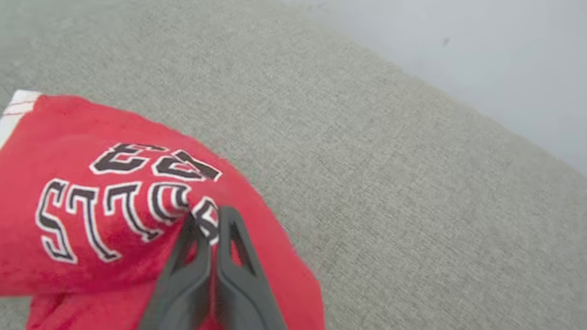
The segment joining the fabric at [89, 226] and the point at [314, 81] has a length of nineteen centimetres.
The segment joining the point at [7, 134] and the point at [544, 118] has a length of fifty-six centimetres.
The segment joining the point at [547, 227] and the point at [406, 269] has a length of ten centimetres.
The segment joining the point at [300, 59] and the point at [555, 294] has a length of nineteen centimetres.
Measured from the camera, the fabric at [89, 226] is nine centimetres away.
